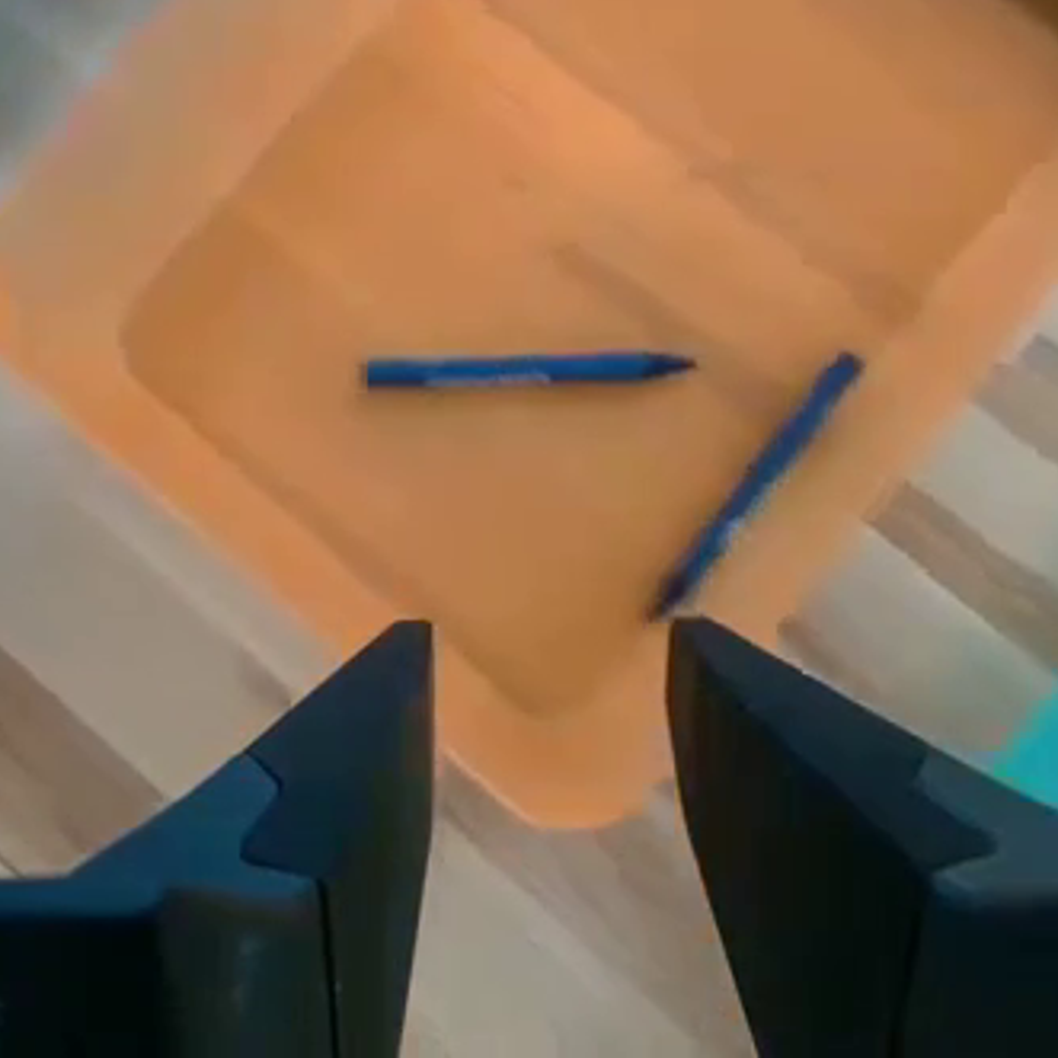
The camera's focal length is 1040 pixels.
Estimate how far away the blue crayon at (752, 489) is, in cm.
27.9
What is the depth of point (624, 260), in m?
0.28
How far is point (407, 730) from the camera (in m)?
0.08
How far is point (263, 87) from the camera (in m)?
0.29
